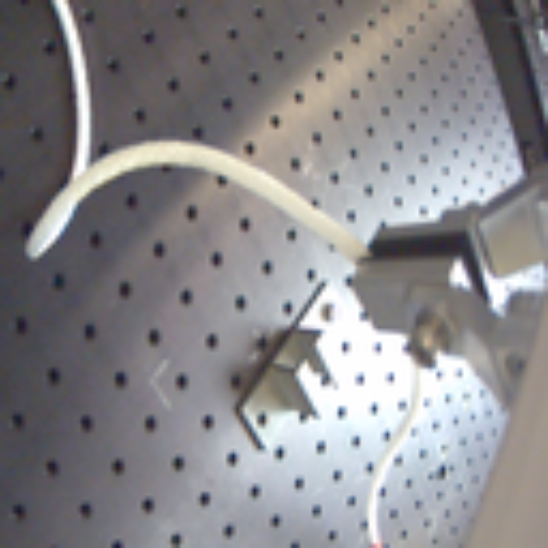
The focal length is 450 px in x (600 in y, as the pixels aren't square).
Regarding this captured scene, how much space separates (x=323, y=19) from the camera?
0.319 meters

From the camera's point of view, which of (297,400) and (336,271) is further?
(336,271)

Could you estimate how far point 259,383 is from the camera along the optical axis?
0.269m

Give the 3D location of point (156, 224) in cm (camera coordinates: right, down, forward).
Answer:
(-6.5, -2.1, 23.4)

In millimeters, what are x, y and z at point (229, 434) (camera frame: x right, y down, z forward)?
(-29, 70, 261)

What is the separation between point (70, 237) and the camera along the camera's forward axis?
20.6 centimetres

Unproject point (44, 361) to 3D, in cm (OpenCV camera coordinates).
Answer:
(-11.3, 3.1, 19.8)

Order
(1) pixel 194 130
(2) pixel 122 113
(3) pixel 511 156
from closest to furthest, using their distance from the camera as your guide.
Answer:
(2) pixel 122 113 < (1) pixel 194 130 < (3) pixel 511 156

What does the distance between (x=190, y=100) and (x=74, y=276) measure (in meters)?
0.098

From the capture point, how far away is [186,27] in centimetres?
24.3

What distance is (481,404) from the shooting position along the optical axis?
1.446 ft

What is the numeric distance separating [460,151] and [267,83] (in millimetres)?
231

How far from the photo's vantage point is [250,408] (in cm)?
26.5

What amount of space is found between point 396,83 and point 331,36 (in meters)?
0.074

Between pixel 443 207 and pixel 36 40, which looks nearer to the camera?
pixel 36 40

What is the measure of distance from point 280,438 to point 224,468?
42 mm

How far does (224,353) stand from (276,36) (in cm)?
15.7

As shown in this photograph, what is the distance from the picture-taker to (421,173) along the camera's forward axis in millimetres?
373

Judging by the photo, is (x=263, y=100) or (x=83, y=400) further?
(x=263, y=100)

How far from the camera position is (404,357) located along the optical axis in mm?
358

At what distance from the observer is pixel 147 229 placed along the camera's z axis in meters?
0.231

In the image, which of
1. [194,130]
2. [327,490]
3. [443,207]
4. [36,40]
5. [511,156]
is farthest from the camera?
[511,156]

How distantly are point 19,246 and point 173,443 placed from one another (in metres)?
0.114
